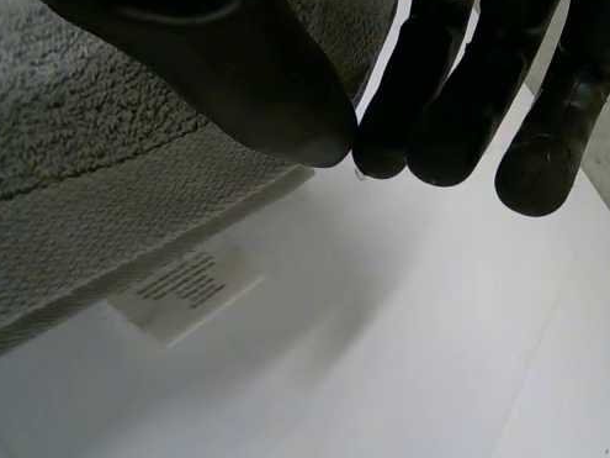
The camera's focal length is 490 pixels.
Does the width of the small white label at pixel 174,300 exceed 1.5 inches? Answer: No
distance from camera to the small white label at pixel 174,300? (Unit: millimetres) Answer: 153
